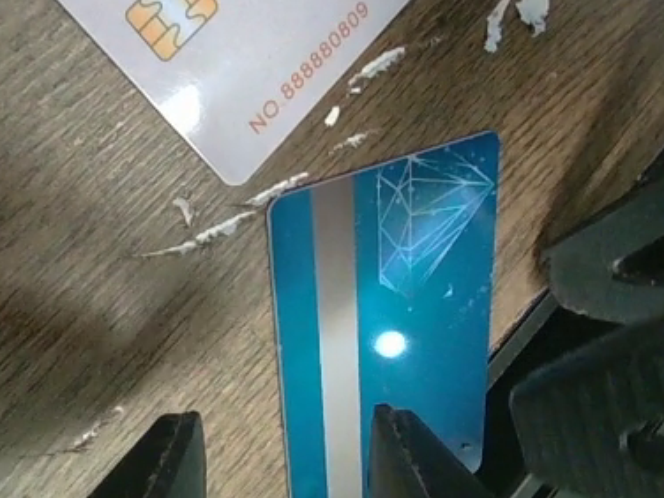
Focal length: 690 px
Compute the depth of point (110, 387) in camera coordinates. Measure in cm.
10.3cm

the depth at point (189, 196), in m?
0.100m

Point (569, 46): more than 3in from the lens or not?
yes

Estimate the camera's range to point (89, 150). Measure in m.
0.088m

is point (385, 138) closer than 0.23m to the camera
yes

